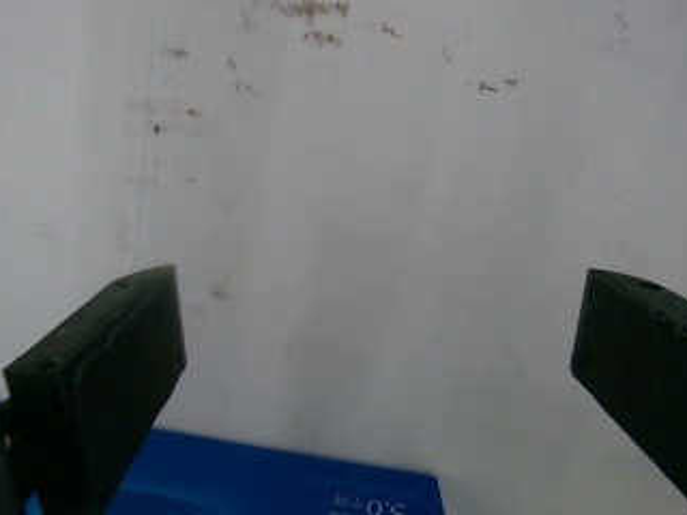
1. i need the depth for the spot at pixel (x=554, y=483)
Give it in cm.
roughly 23.2cm
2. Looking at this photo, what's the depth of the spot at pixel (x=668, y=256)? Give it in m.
roughly 0.203m
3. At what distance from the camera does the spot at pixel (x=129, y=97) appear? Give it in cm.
roughly 19.2cm
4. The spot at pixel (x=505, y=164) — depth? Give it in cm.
roughly 19.5cm
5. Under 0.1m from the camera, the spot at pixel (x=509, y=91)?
no
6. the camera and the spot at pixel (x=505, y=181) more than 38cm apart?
no
